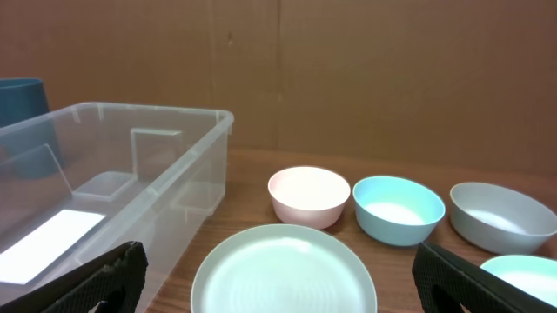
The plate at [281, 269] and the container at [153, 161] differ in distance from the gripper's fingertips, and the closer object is the plate.
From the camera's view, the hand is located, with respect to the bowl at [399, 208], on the left.
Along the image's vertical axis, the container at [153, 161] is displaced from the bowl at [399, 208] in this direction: up.
